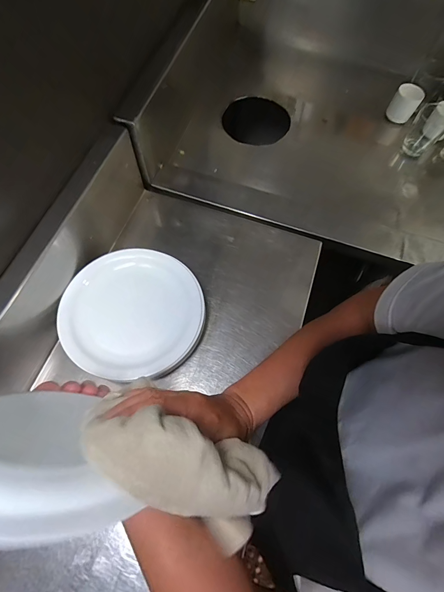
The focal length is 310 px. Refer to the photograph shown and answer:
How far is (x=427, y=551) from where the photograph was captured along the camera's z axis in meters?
0.184

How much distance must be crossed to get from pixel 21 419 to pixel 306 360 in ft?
0.996

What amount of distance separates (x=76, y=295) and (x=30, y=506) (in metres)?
0.359

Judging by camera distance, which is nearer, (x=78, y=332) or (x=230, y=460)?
(x=230, y=460)

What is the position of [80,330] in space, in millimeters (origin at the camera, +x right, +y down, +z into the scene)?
(-223, 55, 482)

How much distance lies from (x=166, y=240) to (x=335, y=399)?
0.442 meters

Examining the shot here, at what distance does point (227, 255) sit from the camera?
2.022ft

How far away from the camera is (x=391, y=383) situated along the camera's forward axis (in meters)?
0.275

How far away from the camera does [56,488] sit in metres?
0.208

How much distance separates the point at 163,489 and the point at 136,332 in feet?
1.025

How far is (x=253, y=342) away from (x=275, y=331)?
0.148 feet

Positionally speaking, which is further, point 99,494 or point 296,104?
point 296,104

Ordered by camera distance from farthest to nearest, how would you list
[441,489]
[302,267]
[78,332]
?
[302,267] > [78,332] > [441,489]

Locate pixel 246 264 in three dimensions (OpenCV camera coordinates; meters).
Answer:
(0.049, -0.062, 0.611)

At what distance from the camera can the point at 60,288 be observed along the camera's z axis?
542 mm

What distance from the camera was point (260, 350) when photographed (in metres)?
0.545

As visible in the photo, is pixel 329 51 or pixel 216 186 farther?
pixel 329 51

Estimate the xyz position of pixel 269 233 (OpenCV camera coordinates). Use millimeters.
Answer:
(99, -131, 638)

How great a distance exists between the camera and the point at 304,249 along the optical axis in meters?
0.631

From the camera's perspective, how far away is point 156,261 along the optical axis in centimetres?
53.9

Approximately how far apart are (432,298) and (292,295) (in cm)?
31.2

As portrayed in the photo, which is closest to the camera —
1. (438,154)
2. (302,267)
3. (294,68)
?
(302,267)

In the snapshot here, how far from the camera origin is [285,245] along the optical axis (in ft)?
2.076
